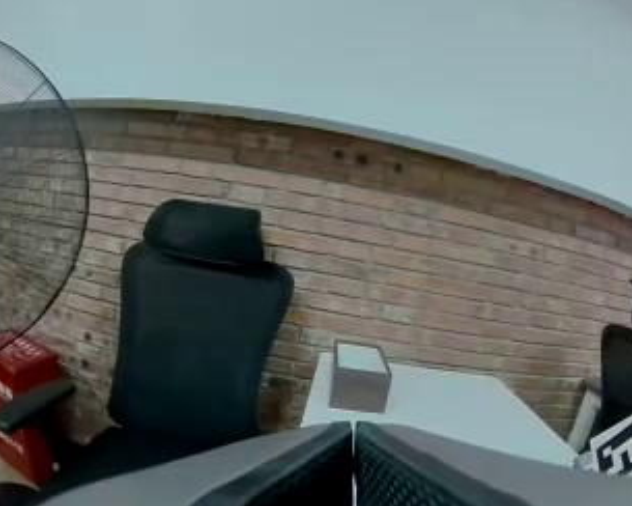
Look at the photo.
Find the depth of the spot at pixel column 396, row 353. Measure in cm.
95.9 cm
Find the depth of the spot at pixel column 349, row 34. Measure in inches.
31.9 in
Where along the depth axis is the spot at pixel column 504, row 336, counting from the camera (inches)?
36.7 in
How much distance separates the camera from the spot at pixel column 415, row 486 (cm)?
6.5 cm
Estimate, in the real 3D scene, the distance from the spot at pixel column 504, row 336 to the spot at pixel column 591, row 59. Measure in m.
1.050 m
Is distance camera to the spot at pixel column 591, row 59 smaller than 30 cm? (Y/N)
N
